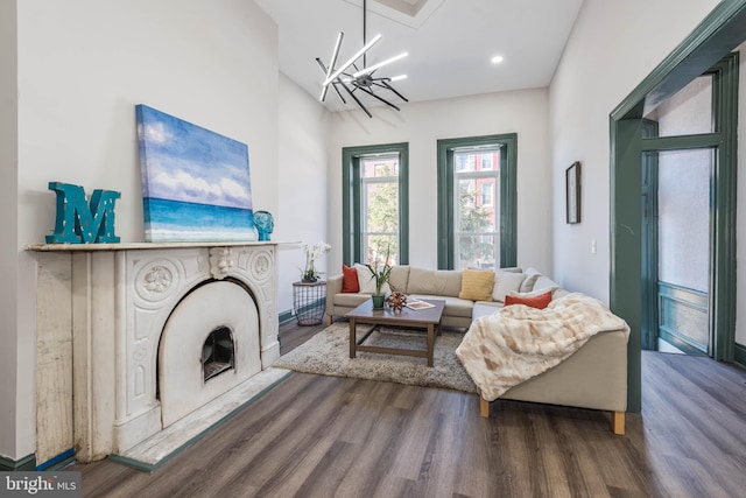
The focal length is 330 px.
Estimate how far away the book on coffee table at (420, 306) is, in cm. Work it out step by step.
Opposite edges: (406, 306), (433, 303)
Actual size ≈ 30.6 cm
Size in the image = √((433 - 406)² + (306 - 303)²) = 27 px
Depth = focal length × actual size / size in the image = 330 × 30.6 / 27 = 374.0 cm
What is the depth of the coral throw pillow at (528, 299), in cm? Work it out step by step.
Opposite edges: (503, 302), (552, 298)
Actual size ≈ 41.6 cm
Size in the image = √((552 - 503)² + (302 - 298)²) = 49 px
Depth = focal length × actual size / size in the image = 330 × 41.6 / 49 = 280.2 cm
